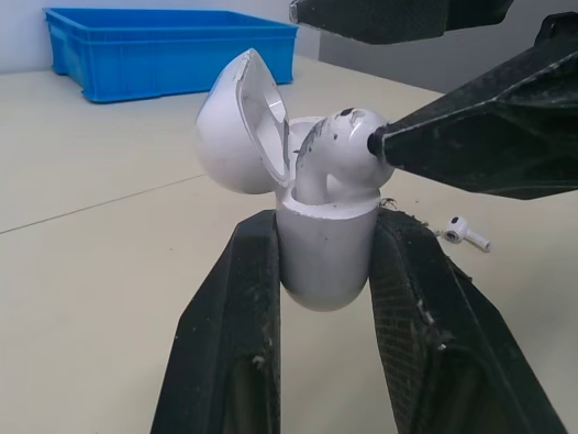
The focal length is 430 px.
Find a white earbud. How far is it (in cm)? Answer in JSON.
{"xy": [457, 232], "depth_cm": 27.2}
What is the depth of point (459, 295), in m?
0.06
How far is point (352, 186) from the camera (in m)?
0.08
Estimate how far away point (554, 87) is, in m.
0.06
